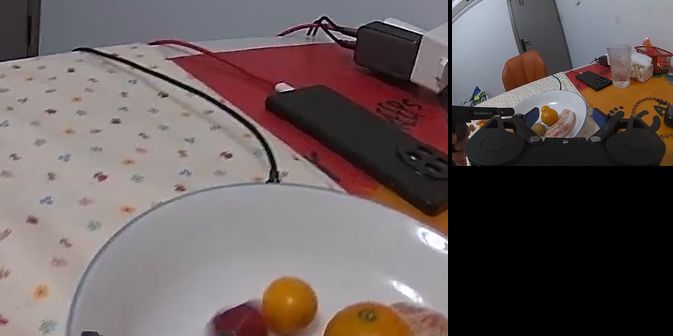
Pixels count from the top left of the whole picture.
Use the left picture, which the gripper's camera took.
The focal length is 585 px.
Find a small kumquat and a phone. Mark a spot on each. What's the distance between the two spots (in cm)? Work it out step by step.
Small kumquat: at (289, 305), depth ≈ 24.2 cm
Phone: at (370, 147), depth ≈ 40.5 cm
Offset across the image ≈ 12.9 cm
Depth offset = 40.5 - 24.2 = 16.3 cm
Straight-line distance = sqrt(offset across the image^2 + depth offset^2) = sqrt(12.9^2 + 16.3^2) = 20.8 cm
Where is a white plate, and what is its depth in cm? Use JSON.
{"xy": [161, 249], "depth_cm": 25.1}
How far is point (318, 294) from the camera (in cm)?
26.7
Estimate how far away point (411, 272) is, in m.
0.268
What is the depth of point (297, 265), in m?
0.275
